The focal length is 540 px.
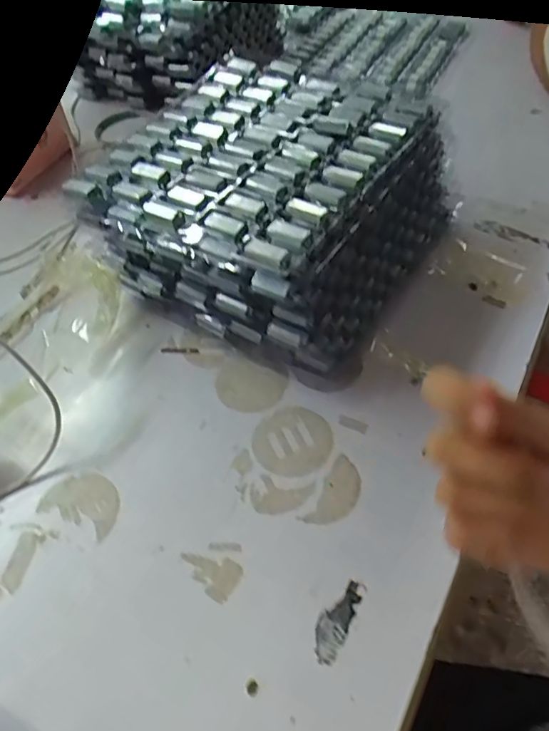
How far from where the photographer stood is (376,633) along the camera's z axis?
294 mm

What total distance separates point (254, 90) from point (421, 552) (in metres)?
0.400

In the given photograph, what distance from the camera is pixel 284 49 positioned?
0.762 meters

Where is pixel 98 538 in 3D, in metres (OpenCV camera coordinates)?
(-0.110, 0.108, 0.339)

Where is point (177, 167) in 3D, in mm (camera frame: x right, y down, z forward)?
(-73, -150, 410)

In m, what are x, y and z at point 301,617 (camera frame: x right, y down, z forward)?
(0.015, 0.140, 0.303)

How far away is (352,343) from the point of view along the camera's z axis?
406 millimetres

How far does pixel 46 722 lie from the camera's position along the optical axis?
27.2 cm

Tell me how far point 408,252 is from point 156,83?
0.403m

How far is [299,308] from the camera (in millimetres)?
361

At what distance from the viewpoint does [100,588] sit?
12.55 inches

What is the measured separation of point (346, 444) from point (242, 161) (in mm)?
222

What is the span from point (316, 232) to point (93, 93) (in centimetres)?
51.5

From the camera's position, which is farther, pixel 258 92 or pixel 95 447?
pixel 258 92

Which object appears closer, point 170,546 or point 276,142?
point 170,546

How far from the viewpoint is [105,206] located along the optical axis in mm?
400

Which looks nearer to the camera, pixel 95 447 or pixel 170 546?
pixel 170 546

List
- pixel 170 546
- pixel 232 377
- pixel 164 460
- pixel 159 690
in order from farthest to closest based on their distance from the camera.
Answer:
1. pixel 232 377
2. pixel 164 460
3. pixel 170 546
4. pixel 159 690

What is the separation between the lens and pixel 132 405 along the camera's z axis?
0.403 metres

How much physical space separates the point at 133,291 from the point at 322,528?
25.0 cm

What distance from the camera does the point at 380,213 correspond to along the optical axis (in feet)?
1.357

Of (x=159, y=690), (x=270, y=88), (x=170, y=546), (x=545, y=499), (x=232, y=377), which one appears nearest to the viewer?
(x=545, y=499)

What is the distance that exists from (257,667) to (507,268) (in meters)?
0.342
